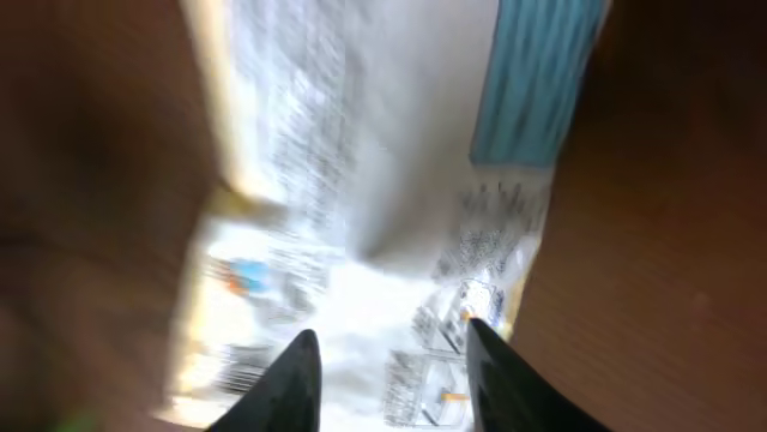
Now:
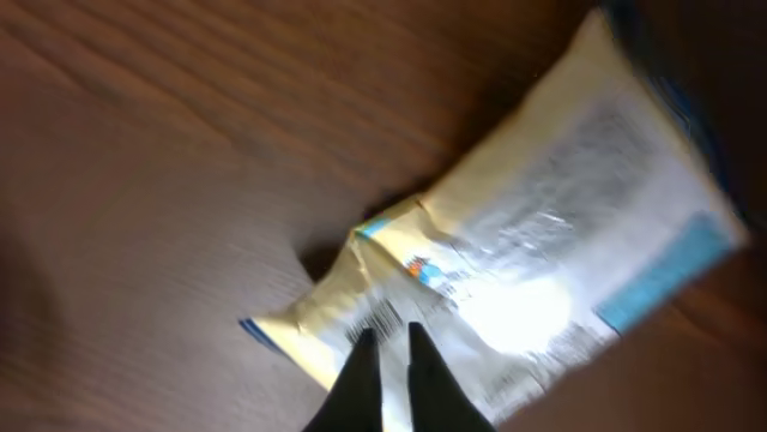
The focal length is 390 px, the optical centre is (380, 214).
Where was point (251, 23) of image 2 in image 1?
out of view
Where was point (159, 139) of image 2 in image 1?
out of view
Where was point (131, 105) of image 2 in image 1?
out of view
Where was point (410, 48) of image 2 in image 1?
out of view
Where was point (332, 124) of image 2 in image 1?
out of view
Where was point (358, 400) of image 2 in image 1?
on the gripper
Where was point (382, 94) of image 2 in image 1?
out of view
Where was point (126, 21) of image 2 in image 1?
out of view
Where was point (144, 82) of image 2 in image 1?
out of view
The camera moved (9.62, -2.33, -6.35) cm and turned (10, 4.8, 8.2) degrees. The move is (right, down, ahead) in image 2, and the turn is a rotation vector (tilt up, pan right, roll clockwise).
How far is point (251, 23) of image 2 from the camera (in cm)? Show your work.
Match in image 1: out of view, so can't triangulate
Estimated depth ≈ 19.1 cm
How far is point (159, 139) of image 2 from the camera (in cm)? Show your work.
Match in image 1: out of view, so can't triangulate
Estimated depth ≈ 20.1 cm
